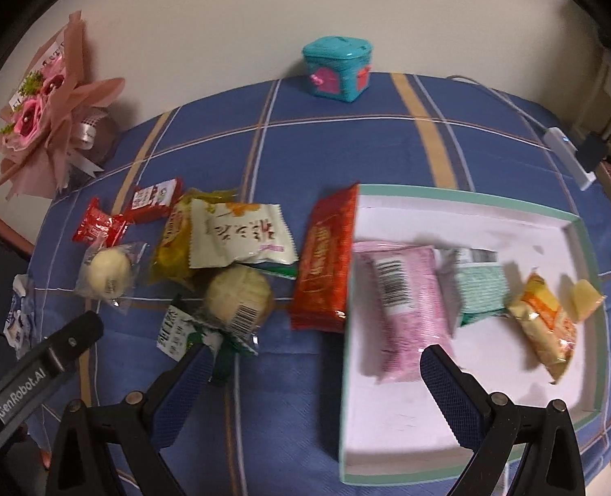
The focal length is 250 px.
Q1. Is the point at 289,287 nearer the camera than the point at 352,94, or is it the reverse?
[A] the point at 352,94
[B] the point at 289,287
A1. B

Q2. Is the point at 507,310 less than 30 centimeters away from where the picture was taken?
[A] No
[B] Yes
A2. B

Q3. Estimate the camera's range to the point at 395,298.
[A] 10 centimeters
[B] 16 centimeters
A3. B

